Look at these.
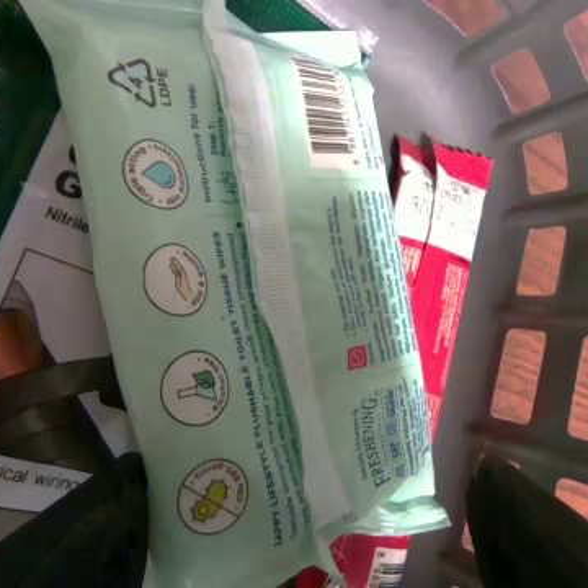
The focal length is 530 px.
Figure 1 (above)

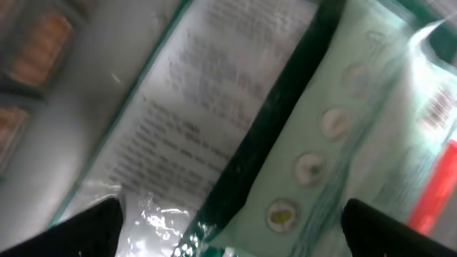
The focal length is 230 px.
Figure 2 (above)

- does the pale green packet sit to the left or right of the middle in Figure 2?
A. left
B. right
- B
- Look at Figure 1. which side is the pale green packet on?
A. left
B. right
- A
